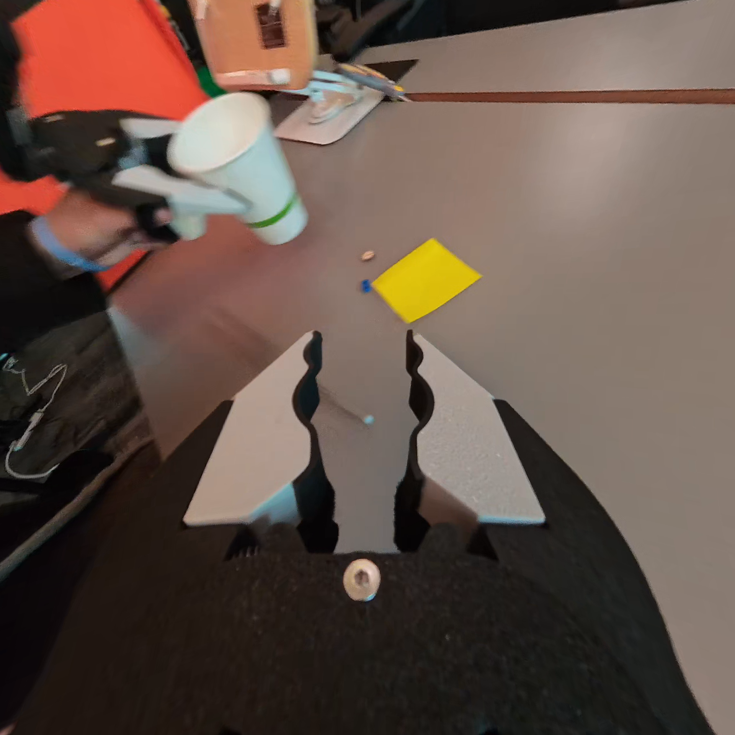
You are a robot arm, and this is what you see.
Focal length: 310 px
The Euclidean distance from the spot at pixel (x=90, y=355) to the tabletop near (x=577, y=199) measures 263 centimetres.
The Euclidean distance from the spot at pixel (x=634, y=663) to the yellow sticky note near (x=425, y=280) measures 28 centimetres.
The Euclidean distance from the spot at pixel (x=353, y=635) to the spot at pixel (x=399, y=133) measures 56 centimetres.
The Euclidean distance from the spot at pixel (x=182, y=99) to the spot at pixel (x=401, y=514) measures 73 centimetres.
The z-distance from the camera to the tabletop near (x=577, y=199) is 28 centimetres.
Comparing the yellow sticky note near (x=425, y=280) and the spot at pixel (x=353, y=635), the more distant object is the yellow sticky note near (x=425, y=280).
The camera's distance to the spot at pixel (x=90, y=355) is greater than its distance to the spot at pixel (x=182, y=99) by 147 centimetres.
